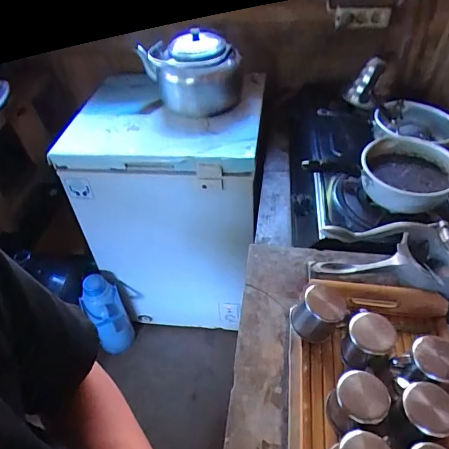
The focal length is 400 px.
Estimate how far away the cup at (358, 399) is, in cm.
52.3
